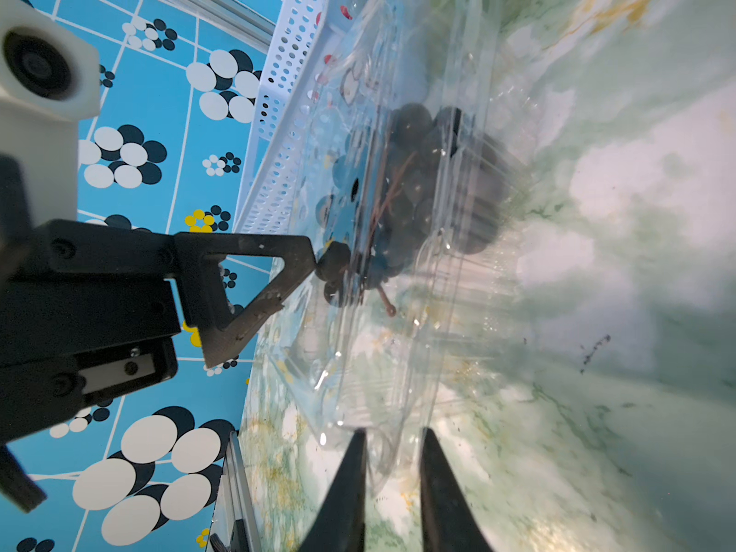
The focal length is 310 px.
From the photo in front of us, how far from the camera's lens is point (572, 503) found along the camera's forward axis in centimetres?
9.8

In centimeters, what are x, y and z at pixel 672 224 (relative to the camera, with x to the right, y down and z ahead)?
(9.2, -1.4, 8.7)

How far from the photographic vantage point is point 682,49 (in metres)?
0.09

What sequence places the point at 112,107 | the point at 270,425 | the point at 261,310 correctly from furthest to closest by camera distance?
1. the point at 112,107
2. the point at 270,425
3. the point at 261,310

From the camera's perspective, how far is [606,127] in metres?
0.11

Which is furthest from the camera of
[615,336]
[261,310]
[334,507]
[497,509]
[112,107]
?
[112,107]

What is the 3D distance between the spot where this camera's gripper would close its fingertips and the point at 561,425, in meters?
0.06

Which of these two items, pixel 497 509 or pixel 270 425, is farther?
pixel 270 425

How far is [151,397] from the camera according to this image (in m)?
0.56

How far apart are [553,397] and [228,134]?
0.65m

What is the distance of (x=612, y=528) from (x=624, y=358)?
0.05 m

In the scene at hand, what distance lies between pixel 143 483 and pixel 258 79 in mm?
711

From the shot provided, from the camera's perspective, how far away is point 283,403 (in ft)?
1.20

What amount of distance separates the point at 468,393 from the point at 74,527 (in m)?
0.70

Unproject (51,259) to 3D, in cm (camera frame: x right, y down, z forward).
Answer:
(-11.4, -0.6, 11.8)

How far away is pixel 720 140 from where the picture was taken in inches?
3.19

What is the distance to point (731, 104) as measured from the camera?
0.08m

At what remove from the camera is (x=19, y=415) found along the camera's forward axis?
3.93 inches

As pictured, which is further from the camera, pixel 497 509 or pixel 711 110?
pixel 497 509

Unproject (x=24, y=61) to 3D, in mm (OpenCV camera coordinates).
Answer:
(-124, -72, 118)

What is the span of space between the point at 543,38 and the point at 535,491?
0.591ft

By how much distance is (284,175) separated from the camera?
290mm

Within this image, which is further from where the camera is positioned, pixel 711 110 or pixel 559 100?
pixel 559 100

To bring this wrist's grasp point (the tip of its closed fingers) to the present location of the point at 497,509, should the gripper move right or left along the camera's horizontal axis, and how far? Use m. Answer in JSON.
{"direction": "right", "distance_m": 0.044}

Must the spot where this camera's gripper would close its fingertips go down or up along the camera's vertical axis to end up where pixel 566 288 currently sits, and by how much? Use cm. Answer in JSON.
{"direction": "up", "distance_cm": 4.5}

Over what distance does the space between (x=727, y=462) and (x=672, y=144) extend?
3.30 inches

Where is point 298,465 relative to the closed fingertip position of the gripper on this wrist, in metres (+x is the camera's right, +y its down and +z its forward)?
(-0.070, 0.116, 0.197)
